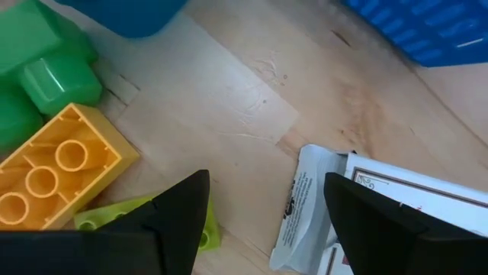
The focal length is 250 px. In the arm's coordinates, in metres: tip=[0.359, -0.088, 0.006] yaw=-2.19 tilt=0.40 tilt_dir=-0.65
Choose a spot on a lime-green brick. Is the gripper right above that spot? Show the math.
Lime-green brick: pixel (114, 210)
Where the gripper would land: (264, 176)
Error right in the image ≈ -0.070 m
Error up in the image ≈ -0.014 m
Image right, in the arm's axes = (cos(yaw), sin(yaw)) = (cos(-2.19), sin(-2.19)) = (-0.580, -0.814)
Image up, in the arm's axes = (-sin(yaw), cos(yaw)) = (0.814, -0.580)
Move = error right · image right + error up · image up = -0.070 · (-0.580, -0.814) + (-0.014) · (0.814, -0.580) = (0.029, 0.065) m
Goal = tip + move = (0.359, -0.088) + (0.029, 0.065) = (0.388, -0.023) m
Length of the move = √(0.029² + 0.065²) = 0.071 m
Lined up (within 0.02 m)? 0.071 ≥ 0.02, so no
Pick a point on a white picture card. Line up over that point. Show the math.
White picture card: pixel (441, 204)
Where the gripper would land: (264, 176)
Error right in the image ≈ 0.079 m
Error up in the image ≈ -0.010 m
Image right, in the arm's axes = (cos(yaw), sin(yaw)) = (cos(-2.19), sin(-2.19)) = (-0.580, -0.814)
Image up, in the arm's axes = (-sin(yaw), cos(yaw)) = (0.814, -0.580)
Move = error right · image right + error up · image up = 0.079 · (-0.580, -0.814) + (-0.010) · (0.814, -0.580) = (-0.054, -0.059) m
Goal = tip + move = (0.359, -0.088) + (-0.054, -0.059) = (0.305, -0.147) m
Length of the move = √((-0.054)² + (-0.059)²) = 0.080 m
Already lined up (within 0.02 m)? 0.080 ≥ 0.02, so no
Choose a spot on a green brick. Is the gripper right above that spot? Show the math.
Green brick: pixel (42, 76)
Where the gripper would land: (264, 176)
Error right in the image ≈ -0.091 m
Error up in the image ≈ 0.043 m
Image right, in the arm's axes = (cos(yaw), sin(yaw)) = (cos(-2.19), sin(-2.19)) = (-0.580, -0.814)
Image up, in the arm's axes = (-sin(yaw), cos(yaw)) = (0.814, -0.580)
Move = error right · image right + error up · image up = -0.091 · (-0.580, -0.814) + 0.043 · (0.814, -0.580) = (0.088, 0.049) m
Goal = tip + move = (0.359, -0.088) + (0.088, 0.049) = (0.447, -0.039) m
Length of the move = √(0.088² + 0.049²) = 0.101 m
Lined up (within 0.02 m)? 0.101 ≥ 0.02, so no
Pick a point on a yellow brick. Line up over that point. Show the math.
Yellow brick: pixel (53, 172)
Where the gripper would land: (264, 176)
Error right in the image ≈ -0.088 m
Error up in the image ≈ 0.005 m
Image right, in the arm's axes = (cos(yaw), sin(yaw)) = (cos(-2.19), sin(-2.19)) = (-0.580, -0.814)
Image up, in the arm's axes = (-sin(yaw), cos(yaw)) = (0.814, -0.580)
Move = error right · image right + error up · image up = -0.088 · (-0.580, -0.814) + 0.005 · (0.814, -0.580) = (0.055, 0.069) m
Goal = tip + move = (0.359, -0.088) + (0.055, 0.069) = (0.414, -0.019) m
Length of the move = √(0.055² + 0.069²) = 0.088 m
Already lined up (within 0.02 m)? 0.088 ≥ 0.02, so no
